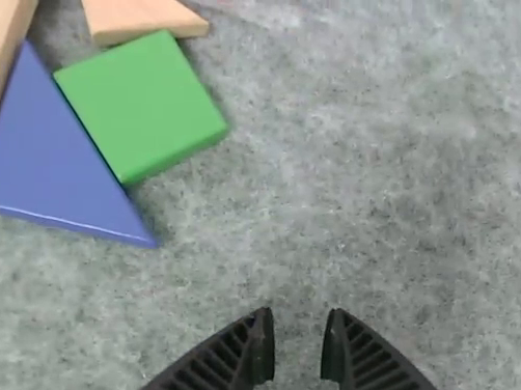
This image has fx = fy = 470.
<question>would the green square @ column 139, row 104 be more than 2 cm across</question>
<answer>Yep.</answer>
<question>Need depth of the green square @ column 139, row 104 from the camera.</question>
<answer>About 5.3 in.</answer>
